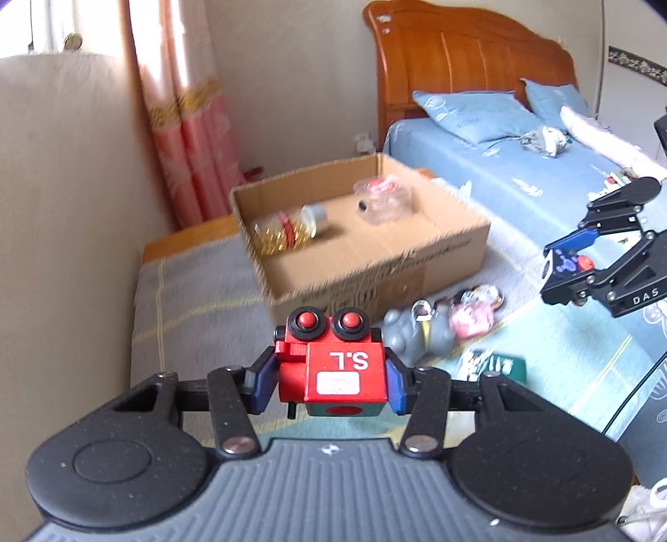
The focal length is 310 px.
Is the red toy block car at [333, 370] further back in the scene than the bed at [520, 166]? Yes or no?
No
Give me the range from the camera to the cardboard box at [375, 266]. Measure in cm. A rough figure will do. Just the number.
27
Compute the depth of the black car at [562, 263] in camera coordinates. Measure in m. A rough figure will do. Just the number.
0.20
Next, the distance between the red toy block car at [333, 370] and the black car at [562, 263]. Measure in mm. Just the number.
209
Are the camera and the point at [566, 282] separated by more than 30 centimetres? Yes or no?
No
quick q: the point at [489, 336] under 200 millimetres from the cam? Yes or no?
No
